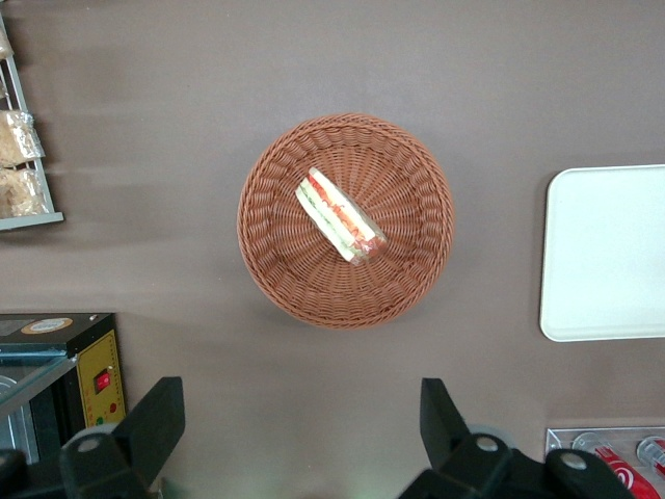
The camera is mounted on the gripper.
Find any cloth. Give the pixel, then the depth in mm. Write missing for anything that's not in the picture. missing
Find any tray. Give the pixel, then the depth in mm. Write missing for anything that's not in the picture. (605, 253), 603 millimeters
Find the basket. Give the pixel, then the depth in mm. Write missing for anything that's not in the picture. (272, 253), 592 millimeters
